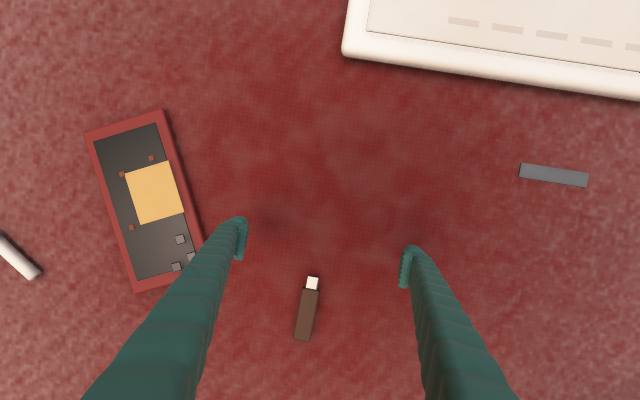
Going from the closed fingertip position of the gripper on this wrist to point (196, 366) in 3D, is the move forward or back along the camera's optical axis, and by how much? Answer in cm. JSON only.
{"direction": "back", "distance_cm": 22.4}

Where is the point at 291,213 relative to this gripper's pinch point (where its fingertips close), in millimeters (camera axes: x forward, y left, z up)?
(59, 48, 41)

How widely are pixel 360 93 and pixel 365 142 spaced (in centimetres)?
7.3

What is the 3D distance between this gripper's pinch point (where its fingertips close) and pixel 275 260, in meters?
0.10

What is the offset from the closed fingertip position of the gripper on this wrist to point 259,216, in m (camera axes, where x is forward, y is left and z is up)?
(0.061, 0.097, 0.036)

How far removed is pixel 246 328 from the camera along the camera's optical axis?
364mm

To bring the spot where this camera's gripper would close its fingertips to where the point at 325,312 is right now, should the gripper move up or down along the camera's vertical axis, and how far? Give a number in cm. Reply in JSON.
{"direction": "down", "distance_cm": 11.2}

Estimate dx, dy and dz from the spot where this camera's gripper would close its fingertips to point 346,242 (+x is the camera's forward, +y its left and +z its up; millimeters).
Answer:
(59, -37, -3)

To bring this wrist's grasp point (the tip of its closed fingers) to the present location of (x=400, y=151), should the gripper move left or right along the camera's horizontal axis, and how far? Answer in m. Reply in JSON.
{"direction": "right", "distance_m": 0.117}

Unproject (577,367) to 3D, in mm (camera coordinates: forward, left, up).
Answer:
(354, -392, -255)

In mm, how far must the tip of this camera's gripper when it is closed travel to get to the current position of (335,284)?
94

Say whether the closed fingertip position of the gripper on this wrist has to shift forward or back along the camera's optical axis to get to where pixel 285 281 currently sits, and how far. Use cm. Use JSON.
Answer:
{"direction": "forward", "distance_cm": 6.3}

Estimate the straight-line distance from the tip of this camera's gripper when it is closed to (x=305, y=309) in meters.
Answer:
0.12

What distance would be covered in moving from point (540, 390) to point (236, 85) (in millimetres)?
657

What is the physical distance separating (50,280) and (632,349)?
35.61 inches

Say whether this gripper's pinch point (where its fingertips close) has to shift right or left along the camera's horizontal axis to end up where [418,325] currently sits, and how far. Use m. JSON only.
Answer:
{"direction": "right", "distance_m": 0.059}

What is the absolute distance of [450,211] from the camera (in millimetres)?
351

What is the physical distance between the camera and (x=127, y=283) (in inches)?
14.39

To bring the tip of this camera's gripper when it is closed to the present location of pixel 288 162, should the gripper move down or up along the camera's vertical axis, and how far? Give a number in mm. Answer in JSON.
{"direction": "up", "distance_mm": 119}

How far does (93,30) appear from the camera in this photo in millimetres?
354
